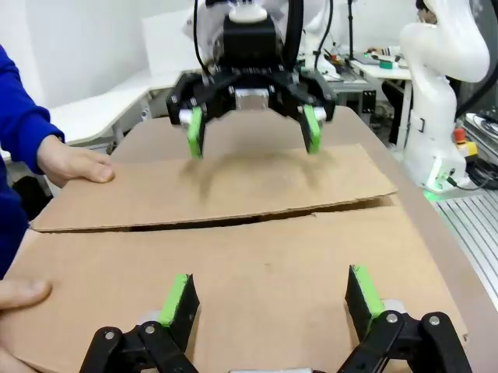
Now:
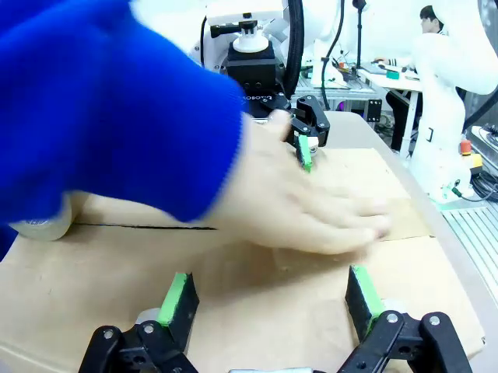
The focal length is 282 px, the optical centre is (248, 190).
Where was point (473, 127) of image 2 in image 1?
[467, 115]
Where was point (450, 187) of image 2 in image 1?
[445, 177]
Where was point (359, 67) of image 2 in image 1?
[351, 58]
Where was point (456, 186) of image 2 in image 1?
[451, 176]
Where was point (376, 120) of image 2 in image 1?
[371, 111]
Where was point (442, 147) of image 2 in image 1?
[434, 137]
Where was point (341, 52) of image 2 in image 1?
[334, 44]
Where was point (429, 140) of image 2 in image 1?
[421, 130]
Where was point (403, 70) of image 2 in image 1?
[396, 59]
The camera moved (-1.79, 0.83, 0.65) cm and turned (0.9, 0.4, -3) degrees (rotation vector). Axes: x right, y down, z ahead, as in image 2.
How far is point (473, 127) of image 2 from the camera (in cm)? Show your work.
In image 1: (467, 115)
Lens distortion: too large to triangulate
Depth by eye ≈ 75.7 cm
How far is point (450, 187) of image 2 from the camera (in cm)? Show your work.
In image 1: (445, 177)
Lens distortion: too large to triangulate
Depth by eye ≈ 57.6 cm
